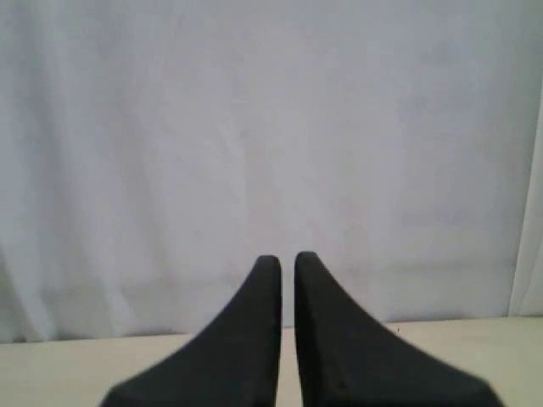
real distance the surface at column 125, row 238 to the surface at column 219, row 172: 21.6 cm
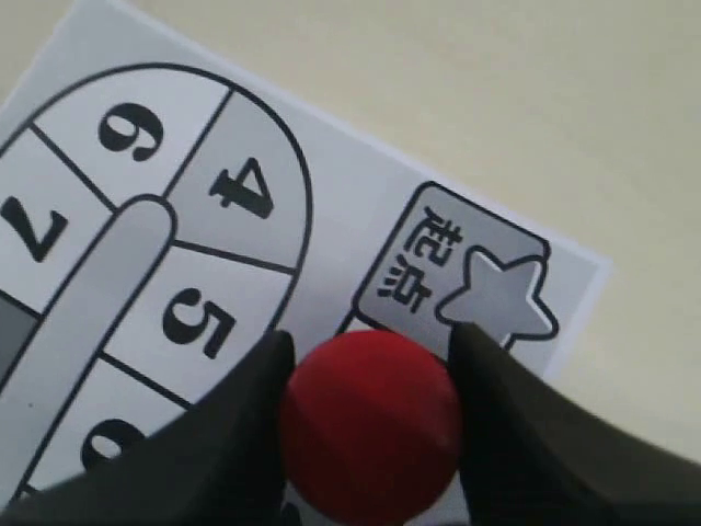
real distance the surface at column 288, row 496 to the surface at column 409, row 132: 12.7 cm
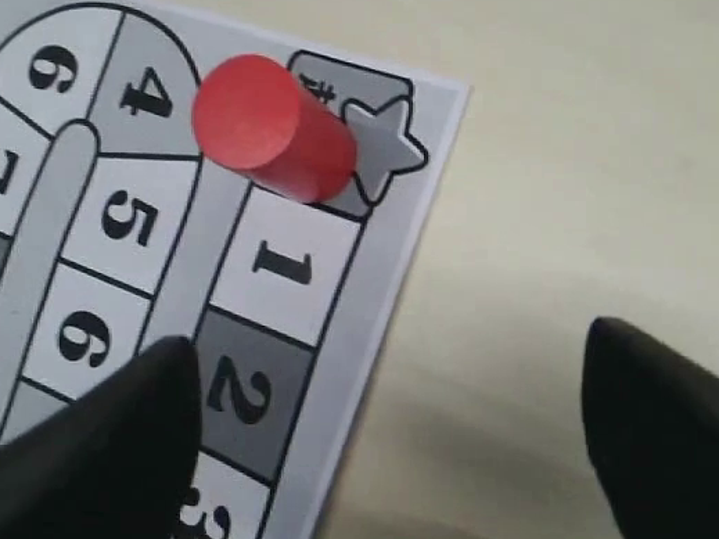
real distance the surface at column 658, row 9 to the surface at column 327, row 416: 17.2 cm
